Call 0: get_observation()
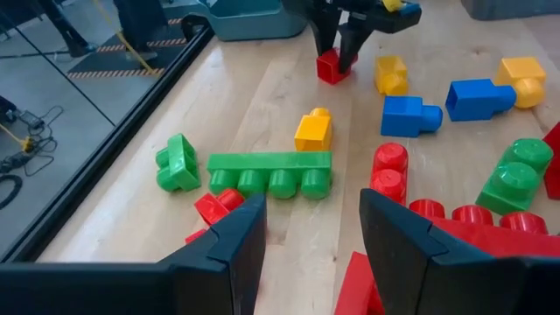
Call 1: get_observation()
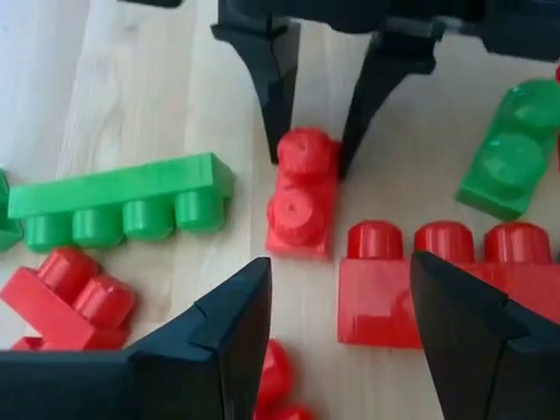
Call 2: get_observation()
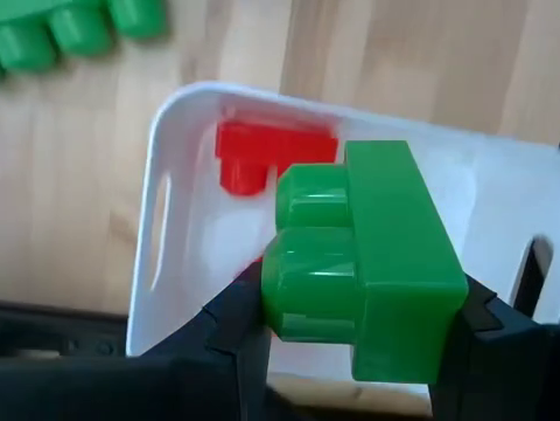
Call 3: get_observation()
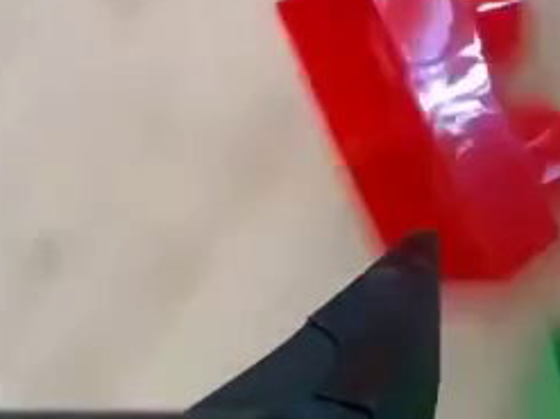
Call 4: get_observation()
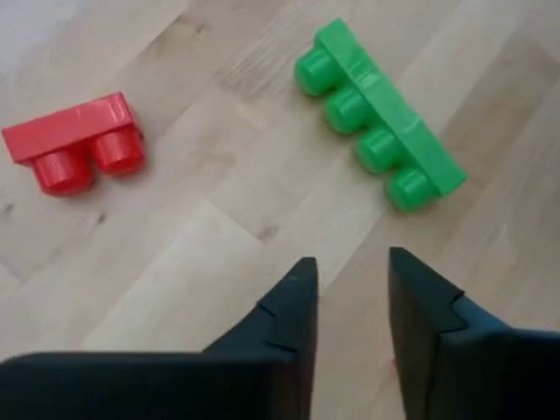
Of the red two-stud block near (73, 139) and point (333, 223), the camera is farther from point (333, 223).
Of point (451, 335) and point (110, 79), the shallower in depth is point (451, 335).
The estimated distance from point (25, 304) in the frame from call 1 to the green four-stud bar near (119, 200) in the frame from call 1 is 7 centimetres.
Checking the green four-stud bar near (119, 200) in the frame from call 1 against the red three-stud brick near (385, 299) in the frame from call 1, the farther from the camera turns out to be the green four-stud bar.
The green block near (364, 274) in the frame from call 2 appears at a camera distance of 7 centimetres.
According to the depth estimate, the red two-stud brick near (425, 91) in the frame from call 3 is 11 centimetres from the camera.
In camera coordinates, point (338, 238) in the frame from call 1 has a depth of 20 centimetres.
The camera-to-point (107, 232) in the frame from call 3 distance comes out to 17 centimetres.
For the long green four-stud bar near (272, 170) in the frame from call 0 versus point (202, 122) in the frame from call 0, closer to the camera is the long green four-stud bar near (272, 170) in the frame from call 0.
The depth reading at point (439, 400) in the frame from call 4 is 6 centimetres.
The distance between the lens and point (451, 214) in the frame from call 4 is 23 centimetres.
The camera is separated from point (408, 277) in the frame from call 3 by 8 centimetres.
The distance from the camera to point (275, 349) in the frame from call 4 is 6 centimetres.
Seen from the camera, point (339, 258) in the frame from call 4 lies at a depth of 22 centimetres.
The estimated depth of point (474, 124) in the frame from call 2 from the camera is 24 centimetres.
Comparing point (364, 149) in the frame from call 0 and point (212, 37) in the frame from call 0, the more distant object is point (212, 37) in the frame from call 0.
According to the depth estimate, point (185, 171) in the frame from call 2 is 22 centimetres from the camera.
